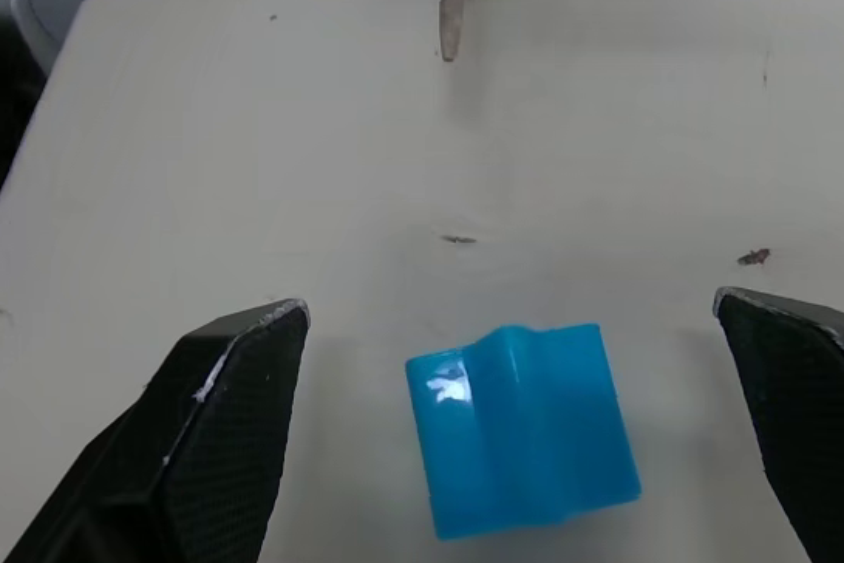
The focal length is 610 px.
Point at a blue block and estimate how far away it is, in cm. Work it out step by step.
Position in the image: (523, 436)
Edge pixels: (421, 445), (618, 408)
Apparent size = sqrt((618 - 421)^2 + (445 - 408)^2) = 200 px
Actual size ≈ 3.1 cm
Depth = focal length * actual size / apparent size = 610 * 3.1 / 200 = 9.5 cm
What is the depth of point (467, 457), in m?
0.091
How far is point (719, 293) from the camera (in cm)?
11.1
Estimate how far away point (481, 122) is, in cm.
13.6
